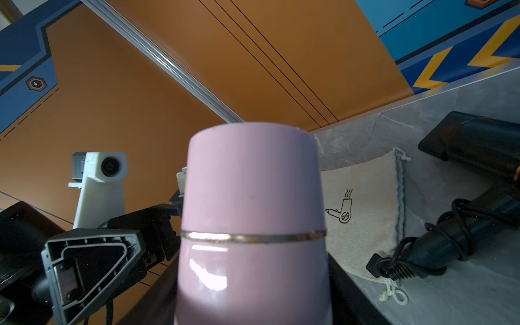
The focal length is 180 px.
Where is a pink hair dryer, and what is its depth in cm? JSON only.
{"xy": [253, 266], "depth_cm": 5.9}
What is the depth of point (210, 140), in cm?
6.9
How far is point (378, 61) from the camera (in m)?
0.407
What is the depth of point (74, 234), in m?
0.147
